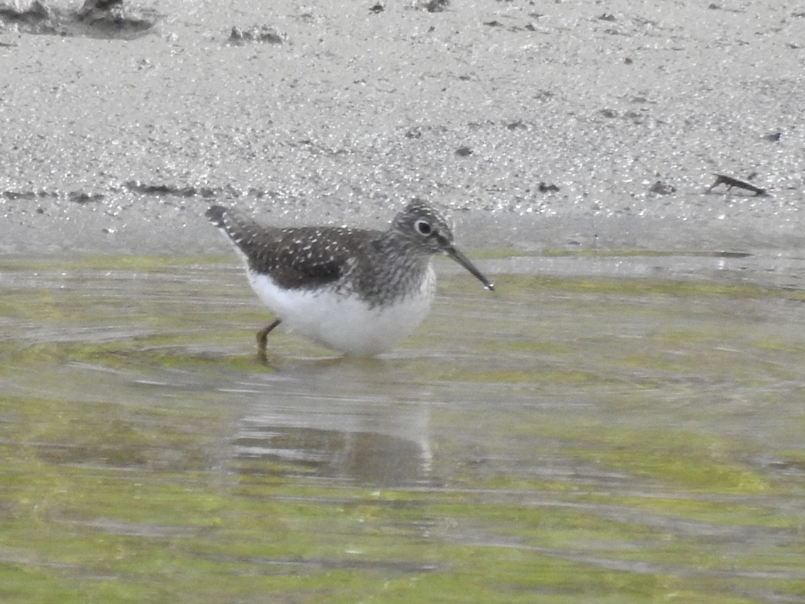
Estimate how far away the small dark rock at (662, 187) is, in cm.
1012.5
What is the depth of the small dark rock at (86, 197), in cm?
957.0
